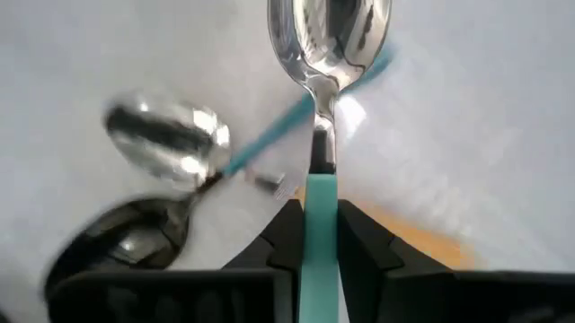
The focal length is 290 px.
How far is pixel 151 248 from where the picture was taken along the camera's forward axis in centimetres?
13.2

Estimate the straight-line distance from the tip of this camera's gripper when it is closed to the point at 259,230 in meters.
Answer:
0.055

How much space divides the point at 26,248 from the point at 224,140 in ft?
0.392

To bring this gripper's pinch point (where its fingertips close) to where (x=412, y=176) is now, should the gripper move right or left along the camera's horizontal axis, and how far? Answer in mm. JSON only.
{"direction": "right", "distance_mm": 56}

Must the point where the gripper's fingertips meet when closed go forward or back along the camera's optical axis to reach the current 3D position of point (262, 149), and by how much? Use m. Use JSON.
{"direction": "forward", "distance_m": 0.049}

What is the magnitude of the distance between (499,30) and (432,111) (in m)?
0.062

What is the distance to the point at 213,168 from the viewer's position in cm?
15.7

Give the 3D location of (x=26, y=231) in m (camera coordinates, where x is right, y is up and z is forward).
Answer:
(-0.140, -0.037, 0.155)

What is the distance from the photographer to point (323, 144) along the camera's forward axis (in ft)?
0.322

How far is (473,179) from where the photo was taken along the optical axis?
157 millimetres

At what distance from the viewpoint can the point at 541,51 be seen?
163 millimetres

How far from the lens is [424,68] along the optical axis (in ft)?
0.530

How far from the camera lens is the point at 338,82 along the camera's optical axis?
0.102 metres

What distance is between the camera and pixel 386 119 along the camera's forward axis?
0.159 meters

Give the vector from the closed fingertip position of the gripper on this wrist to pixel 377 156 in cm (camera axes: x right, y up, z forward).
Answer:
(3.7, 2.2, 4.9)

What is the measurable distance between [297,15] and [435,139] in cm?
10.4

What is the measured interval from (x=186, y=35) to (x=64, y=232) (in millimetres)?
126

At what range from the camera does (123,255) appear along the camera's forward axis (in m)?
0.129

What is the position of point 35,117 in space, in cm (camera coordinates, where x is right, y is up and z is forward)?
(-14.0, 2.6, 15.9)

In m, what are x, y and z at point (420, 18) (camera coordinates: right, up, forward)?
(0.074, 0.082, 0.164)

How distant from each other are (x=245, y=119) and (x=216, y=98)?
2.0 centimetres

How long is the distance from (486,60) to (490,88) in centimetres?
1.6
